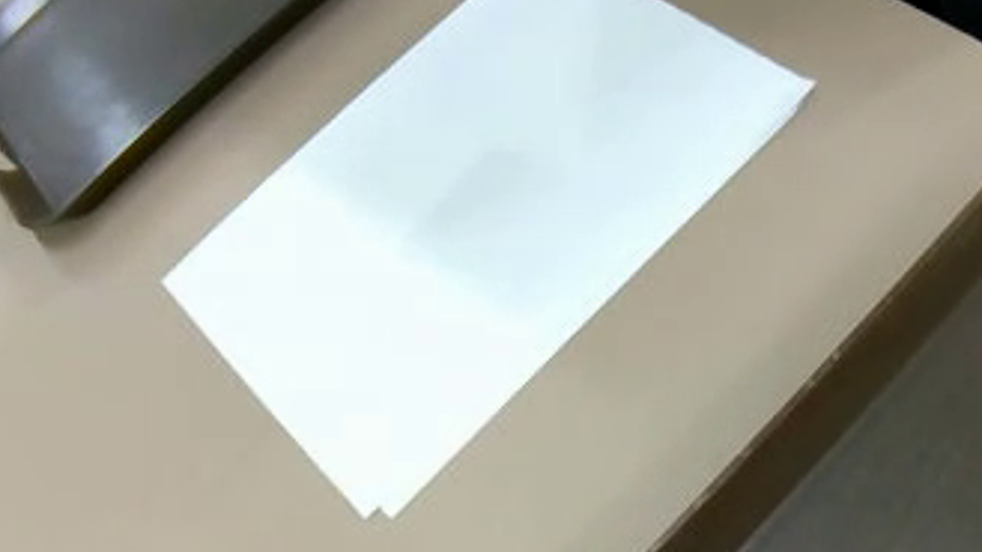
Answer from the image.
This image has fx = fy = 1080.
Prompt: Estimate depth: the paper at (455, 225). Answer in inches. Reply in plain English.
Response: Maybe 21.4 inches.

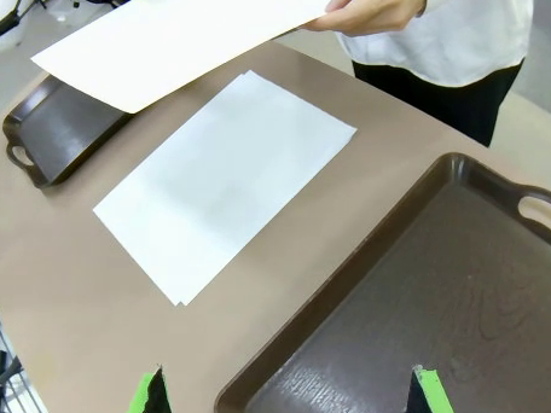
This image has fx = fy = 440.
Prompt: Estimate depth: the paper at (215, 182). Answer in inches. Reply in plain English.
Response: Maybe 21.4 inches.

